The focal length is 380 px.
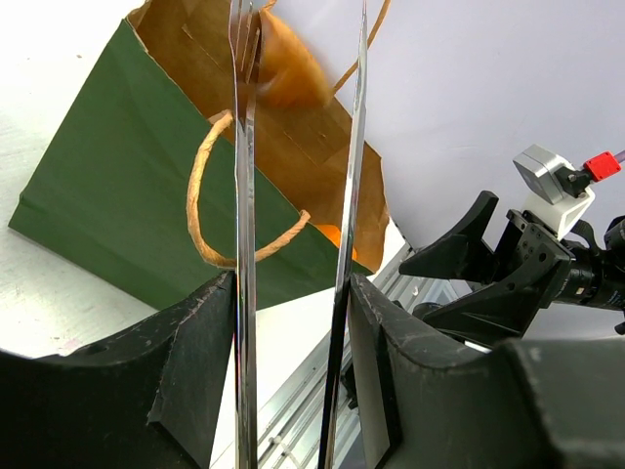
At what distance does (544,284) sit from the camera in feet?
0.976

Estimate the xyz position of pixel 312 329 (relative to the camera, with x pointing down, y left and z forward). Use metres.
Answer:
(0.132, -0.010, 0.552)

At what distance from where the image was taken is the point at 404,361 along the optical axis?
0.211 ft

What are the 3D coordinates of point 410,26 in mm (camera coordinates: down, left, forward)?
(-361, -180, 650)

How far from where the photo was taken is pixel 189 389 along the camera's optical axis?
0.092 meters

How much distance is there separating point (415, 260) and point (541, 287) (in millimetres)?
128

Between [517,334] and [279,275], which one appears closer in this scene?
[279,275]

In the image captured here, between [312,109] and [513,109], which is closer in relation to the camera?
[312,109]

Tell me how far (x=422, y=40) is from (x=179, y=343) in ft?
2.323

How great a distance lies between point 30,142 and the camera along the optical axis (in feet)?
1.309

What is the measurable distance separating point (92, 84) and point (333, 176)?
7.43 inches

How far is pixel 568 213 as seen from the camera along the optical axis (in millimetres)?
314

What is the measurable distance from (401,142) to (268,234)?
0.576 metres

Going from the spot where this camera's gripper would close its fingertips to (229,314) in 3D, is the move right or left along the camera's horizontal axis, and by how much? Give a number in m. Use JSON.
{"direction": "left", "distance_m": 0.021}

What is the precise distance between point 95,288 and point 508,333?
1.301 feet

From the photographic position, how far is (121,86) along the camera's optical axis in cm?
20.7

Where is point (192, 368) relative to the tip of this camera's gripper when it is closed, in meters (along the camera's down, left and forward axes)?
(0.016, 0.022, -0.055)

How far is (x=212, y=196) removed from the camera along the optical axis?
24.3cm

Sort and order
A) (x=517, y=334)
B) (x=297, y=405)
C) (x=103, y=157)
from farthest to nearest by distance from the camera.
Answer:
(x=297, y=405) → (x=517, y=334) → (x=103, y=157)

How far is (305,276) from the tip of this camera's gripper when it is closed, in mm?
131

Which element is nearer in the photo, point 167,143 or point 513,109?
point 167,143

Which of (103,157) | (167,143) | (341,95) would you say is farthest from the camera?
(341,95)

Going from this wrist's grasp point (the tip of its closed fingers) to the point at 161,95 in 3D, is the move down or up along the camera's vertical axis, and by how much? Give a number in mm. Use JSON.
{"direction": "up", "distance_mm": 92}

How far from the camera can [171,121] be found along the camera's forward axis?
210 mm

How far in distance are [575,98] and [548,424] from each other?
702 mm

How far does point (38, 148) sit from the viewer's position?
15.81 inches

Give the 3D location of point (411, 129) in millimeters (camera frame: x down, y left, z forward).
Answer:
(-207, -203, 729)
